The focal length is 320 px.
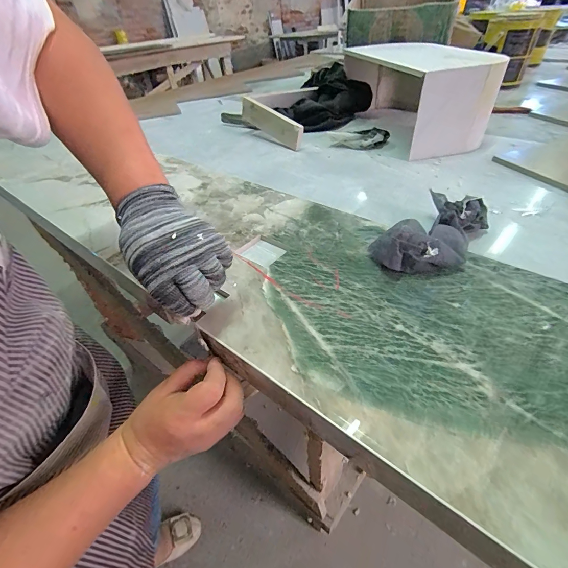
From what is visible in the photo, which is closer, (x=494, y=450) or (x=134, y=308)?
(x=494, y=450)

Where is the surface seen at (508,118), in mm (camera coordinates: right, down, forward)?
(562, -414, 804)

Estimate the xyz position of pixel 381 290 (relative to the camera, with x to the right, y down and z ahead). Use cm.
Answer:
(10.9, 0.8, 35.8)

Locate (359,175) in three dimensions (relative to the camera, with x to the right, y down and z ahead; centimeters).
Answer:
(14.1, -20.2, 60.1)

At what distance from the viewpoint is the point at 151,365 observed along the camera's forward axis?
1056 mm

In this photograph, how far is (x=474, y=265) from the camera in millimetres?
380

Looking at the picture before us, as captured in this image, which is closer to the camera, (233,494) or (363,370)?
(363,370)

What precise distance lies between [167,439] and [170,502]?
0.852m

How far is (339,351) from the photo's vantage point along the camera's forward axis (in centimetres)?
30.1

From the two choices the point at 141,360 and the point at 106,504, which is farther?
the point at 141,360

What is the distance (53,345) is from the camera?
322 millimetres

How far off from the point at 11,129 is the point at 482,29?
131.4 centimetres

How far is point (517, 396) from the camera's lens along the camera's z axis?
0.846ft

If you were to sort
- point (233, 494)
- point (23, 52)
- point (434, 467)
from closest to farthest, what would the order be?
point (434, 467)
point (23, 52)
point (233, 494)

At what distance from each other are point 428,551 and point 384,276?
34.57 inches

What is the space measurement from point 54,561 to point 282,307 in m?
0.276

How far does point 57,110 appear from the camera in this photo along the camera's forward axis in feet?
1.001

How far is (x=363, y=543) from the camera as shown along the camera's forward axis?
0.864 meters

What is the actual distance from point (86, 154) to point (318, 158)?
0.464 meters

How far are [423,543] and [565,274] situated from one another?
0.842 metres

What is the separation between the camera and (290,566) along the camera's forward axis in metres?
0.828

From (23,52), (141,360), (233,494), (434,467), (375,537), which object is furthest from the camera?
(141,360)

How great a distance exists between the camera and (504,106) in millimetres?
871
